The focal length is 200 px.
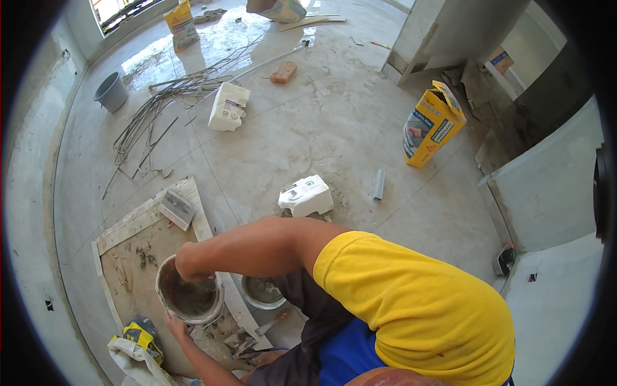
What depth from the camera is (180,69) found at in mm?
1032

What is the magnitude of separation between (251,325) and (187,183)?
654 mm

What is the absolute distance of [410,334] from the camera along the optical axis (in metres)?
0.112

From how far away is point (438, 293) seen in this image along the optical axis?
0.117 m

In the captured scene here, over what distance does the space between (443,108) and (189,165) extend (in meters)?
1.194

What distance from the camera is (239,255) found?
264 millimetres

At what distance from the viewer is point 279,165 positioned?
0.888m

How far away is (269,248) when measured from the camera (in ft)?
0.851

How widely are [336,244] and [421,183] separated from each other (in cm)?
93.9

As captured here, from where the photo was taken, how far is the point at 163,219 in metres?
0.711

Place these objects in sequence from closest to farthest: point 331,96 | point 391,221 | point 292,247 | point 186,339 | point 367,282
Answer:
point 367,282 < point 292,247 < point 186,339 < point 391,221 < point 331,96

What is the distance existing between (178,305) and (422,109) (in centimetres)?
128.6

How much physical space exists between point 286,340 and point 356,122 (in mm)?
1121

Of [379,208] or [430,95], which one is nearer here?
[430,95]

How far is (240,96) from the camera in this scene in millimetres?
883

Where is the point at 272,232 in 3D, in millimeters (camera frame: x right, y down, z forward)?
(-51, 54, 270)

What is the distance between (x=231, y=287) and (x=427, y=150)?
1.066 m

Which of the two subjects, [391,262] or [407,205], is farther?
[407,205]

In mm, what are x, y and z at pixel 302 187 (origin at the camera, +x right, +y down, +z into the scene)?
(-27, -25, 805)

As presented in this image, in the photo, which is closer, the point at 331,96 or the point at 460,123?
the point at 460,123

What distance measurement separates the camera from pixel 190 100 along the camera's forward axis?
3.136ft

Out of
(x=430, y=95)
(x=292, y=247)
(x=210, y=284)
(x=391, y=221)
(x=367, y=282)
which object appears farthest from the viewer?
(x=391, y=221)

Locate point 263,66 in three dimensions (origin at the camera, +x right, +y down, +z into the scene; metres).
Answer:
(-0.302, -0.845, 1.095)
